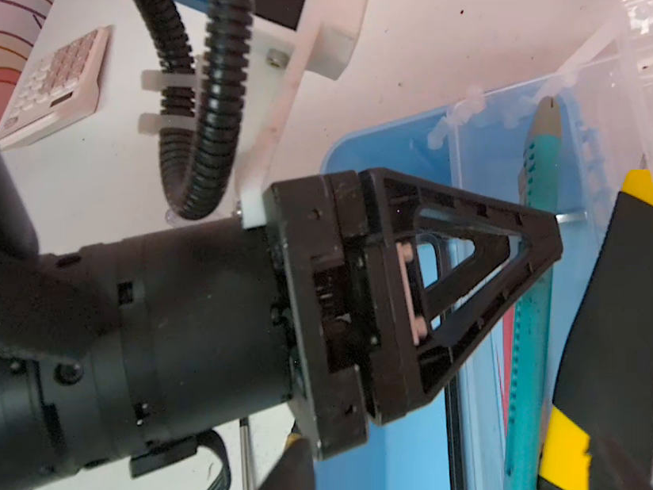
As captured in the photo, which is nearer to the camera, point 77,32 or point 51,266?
point 51,266

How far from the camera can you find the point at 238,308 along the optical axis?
0.156 m

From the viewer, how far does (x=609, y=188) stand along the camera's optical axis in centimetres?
23.0

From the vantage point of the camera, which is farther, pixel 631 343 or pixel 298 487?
pixel 631 343

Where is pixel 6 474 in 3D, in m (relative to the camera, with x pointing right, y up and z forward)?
(-0.071, -0.048, 0.152)

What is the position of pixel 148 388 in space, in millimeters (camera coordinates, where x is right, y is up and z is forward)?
(-42, -32, 153)

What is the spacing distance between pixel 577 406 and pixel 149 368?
0.147 meters

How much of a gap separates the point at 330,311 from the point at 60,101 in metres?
0.564

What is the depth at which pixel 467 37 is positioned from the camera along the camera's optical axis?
0.382 metres

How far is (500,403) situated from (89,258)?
0.224 metres

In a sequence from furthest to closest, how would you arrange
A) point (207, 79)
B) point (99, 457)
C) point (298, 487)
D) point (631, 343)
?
point (631, 343)
point (99, 457)
point (207, 79)
point (298, 487)

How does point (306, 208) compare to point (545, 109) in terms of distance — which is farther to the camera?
point (545, 109)

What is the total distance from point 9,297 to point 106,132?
1.705ft

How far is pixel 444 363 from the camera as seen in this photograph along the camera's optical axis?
0.160 meters

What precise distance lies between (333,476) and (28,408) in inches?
6.78

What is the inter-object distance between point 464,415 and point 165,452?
19.2 cm

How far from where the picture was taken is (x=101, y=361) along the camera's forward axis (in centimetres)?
15.0

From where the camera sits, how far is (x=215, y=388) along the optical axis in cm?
15.7

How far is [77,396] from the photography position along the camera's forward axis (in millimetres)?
150

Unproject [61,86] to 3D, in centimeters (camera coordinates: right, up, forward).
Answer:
(-27.7, 16.7, 63.6)

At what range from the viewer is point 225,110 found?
13.5 cm

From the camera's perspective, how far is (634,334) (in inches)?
7.50

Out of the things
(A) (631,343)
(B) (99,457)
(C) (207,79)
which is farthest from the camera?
(A) (631,343)
